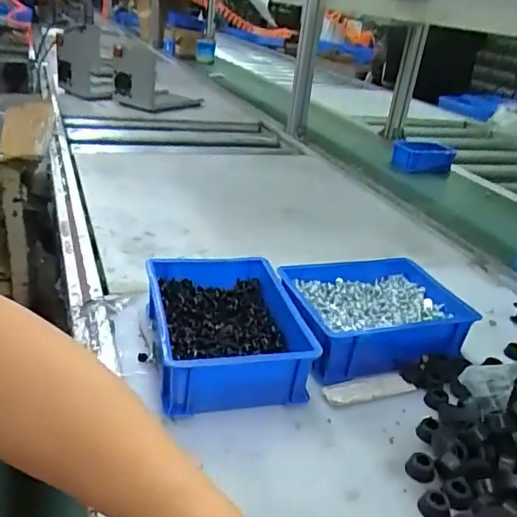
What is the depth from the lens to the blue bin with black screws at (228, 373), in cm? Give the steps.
Edge pixels: (155, 347), (321, 347)
Actual size across the line of sight ≈ 17.8 cm
Size in the image = 321 - 155 = 166 px
Focal length ≈ 520 px
Distance from the camera = focal length * actual size / size in the image = 520 * 17.8 / 166 = 55.8 cm
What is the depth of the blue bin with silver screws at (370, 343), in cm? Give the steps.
Edge pixels: (302, 316), (481, 316)
Actual size across the line of sight ≈ 21.2 cm
Size in the image = 481 - 302 = 179 px
Distance from the camera = focal length * actual size / size in the image = 520 * 21.2 / 179 = 61.6 cm
